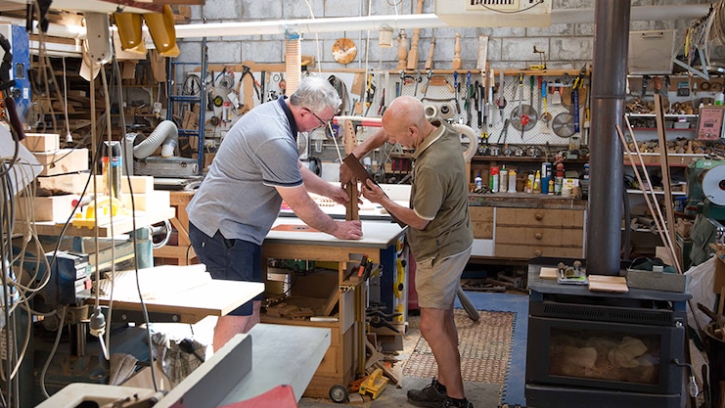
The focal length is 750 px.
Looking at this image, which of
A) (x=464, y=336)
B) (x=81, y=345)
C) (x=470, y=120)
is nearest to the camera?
(x=81, y=345)

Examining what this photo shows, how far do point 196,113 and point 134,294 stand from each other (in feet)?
17.1

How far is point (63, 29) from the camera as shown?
9.36 ft

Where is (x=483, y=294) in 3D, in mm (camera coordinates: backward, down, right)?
(-6466, 778, 1037)

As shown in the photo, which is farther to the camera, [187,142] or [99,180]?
[187,142]

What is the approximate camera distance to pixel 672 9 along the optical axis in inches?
226

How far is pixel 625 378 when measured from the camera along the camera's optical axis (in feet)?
10.5

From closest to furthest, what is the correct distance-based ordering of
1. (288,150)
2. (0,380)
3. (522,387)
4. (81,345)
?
(0,380)
(81,345)
(288,150)
(522,387)

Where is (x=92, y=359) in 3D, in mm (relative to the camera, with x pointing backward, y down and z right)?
(-2782, 578, -1004)

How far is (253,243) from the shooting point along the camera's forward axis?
3639mm

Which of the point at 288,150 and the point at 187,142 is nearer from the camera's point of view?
the point at 288,150

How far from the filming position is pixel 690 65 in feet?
19.5

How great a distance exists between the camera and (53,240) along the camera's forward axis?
2.84 meters

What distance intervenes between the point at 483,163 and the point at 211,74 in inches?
116

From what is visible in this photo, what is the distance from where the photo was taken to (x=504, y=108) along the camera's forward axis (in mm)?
7198

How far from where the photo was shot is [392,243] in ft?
12.7

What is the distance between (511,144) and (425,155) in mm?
3799

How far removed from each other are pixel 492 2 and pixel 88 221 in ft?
8.72

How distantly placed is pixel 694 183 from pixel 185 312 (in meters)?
3.68

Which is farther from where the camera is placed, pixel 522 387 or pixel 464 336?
pixel 464 336

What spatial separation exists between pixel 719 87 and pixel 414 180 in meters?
4.33

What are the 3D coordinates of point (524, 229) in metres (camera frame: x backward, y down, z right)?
(-6.69, 0.22, 1.44)

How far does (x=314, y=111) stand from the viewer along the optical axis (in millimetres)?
3597
